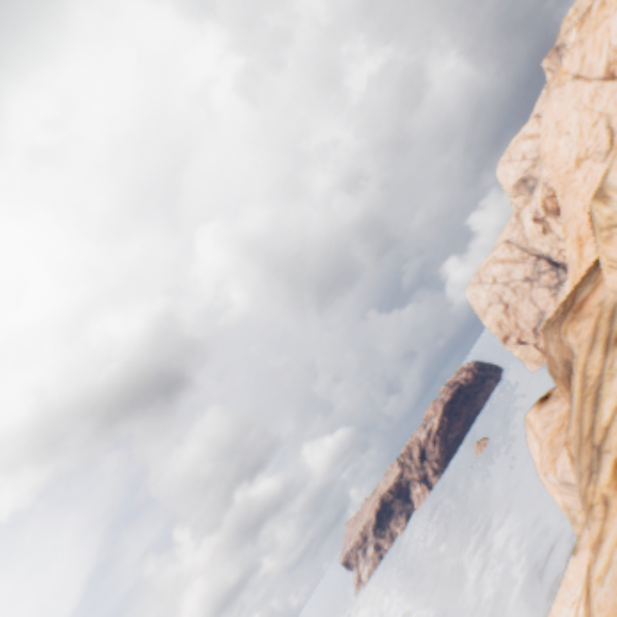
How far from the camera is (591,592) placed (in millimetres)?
9992

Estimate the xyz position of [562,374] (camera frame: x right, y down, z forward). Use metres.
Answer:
(7.28, 1.77, 17.46)

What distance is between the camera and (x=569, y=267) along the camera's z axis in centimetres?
2490

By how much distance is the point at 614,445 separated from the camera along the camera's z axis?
1184 centimetres

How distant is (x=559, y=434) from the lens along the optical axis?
29359mm

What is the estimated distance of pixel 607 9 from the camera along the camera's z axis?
915 inches

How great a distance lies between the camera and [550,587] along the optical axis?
74240 millimetres

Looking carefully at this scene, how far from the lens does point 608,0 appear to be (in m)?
22.9

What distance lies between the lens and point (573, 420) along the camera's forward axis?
14471 mm

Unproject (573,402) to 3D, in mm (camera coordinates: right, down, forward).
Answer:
(6387, 2180, 14772)

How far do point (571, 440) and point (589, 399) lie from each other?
132 centimetres

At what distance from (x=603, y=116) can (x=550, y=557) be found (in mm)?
71308

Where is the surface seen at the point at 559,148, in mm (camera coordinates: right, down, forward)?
(11103, -7349, 26157)

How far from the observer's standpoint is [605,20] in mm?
23418
